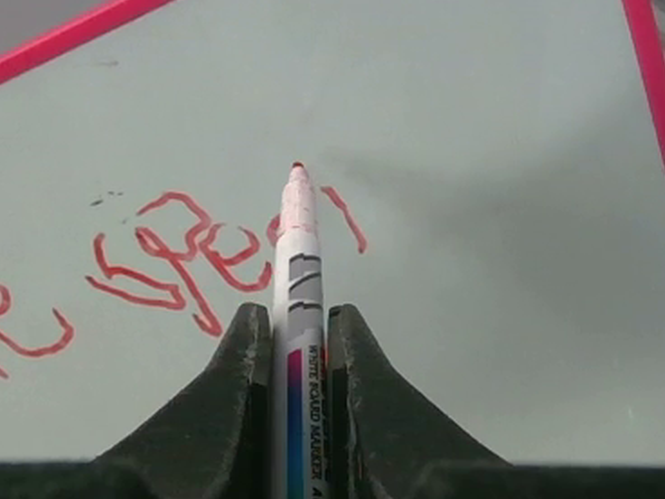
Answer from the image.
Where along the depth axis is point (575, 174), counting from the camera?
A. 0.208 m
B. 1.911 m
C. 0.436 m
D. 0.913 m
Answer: A
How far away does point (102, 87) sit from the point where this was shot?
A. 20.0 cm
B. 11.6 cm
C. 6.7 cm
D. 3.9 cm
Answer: A
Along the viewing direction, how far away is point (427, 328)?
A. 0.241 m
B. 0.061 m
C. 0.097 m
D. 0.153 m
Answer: A
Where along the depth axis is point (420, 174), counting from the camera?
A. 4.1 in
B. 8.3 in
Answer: B
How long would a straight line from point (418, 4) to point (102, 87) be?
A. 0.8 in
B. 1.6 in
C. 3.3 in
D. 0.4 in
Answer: C
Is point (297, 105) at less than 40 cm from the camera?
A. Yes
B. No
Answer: A
